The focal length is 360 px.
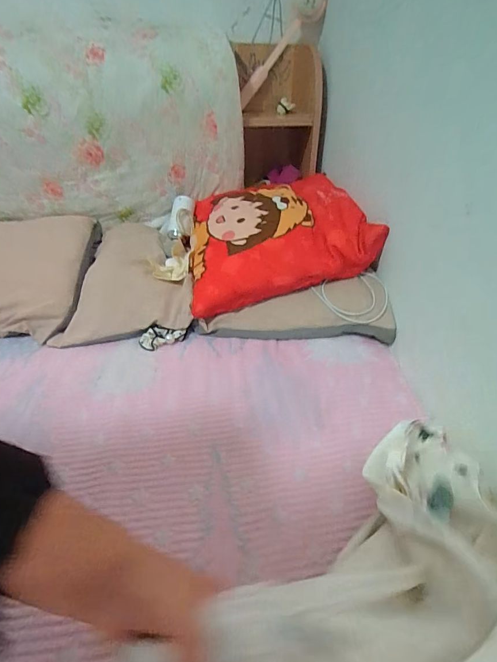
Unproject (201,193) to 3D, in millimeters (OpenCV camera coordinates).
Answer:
(-118, -346, 905)

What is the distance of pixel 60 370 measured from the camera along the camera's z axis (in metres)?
0.62

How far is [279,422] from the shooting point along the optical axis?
517 mm

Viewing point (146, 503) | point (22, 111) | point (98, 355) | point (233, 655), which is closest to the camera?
point (233, 655)

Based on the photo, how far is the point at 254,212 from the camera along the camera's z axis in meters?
0.75

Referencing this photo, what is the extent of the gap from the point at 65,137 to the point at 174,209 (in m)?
0.27

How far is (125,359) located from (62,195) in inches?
19.16

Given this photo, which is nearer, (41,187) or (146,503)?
(146,503)

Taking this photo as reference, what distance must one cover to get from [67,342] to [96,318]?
2.70 inches

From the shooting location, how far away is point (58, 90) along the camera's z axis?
0.74 m

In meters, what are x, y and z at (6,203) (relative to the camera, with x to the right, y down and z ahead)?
(-0.571, -0.300, 0.860)

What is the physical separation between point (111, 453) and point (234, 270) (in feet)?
1.17

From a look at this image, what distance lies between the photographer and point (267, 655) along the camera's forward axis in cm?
20.6

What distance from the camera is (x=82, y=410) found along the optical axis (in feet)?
1.81

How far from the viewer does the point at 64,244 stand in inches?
32.40

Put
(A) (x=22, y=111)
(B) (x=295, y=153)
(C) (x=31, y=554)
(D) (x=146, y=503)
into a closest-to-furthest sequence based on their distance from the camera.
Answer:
(C) (x=31, y=554)
(D) (x=146, y=503)
(A) (x=22, y=111)
(B) (x=295, y=153)

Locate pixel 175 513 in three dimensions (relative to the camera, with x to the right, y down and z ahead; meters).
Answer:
(-0.086, 0.217, 0.431)

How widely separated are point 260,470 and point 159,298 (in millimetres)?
383

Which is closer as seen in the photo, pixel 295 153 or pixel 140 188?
pixel 140 188

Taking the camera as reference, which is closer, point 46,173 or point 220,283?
point 220,283

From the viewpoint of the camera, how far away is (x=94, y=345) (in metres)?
0.67

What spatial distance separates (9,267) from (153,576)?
73.9 cm

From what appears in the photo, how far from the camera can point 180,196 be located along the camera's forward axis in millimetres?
844
